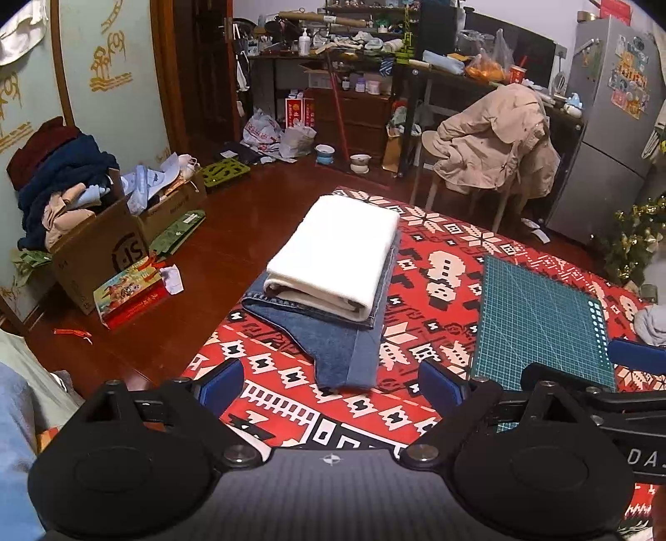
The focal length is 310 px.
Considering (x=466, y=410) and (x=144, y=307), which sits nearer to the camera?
(x=466, y=410)

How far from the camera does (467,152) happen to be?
3.386 ft

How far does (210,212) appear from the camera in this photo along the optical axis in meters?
1.49

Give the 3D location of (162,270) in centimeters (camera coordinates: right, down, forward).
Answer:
(-70.7, -8.7, 115.6)

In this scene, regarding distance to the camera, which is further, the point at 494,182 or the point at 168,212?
the point at 168,212

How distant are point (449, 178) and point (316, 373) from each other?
1.00 meters

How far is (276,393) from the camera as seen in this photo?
1.146ft

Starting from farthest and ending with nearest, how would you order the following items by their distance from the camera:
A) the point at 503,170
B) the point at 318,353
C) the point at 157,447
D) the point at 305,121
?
the point at 305,121, the point at 503,170, the point at 318,353, the point at 157,447

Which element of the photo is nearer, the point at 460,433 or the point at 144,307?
the point at 460,433

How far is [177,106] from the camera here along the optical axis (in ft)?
4.57

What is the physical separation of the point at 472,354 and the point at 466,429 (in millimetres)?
376

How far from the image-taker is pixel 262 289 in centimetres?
42.4

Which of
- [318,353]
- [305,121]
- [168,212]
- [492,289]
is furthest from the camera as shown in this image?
[305,121]

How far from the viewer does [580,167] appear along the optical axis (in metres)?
1.17

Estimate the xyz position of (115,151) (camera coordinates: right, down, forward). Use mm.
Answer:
(-1089, -700, 1158)

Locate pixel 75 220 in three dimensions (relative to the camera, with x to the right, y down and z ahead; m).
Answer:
(-0.924, -0.253, 0.808)

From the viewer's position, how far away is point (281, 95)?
203.2 centimetres

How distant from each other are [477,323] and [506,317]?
6.1 centimetres

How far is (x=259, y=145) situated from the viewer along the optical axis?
1963 millimetres

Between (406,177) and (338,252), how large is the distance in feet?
5.22

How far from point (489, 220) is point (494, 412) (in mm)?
1699

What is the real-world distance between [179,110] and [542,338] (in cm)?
195.0

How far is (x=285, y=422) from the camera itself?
0.33 meters
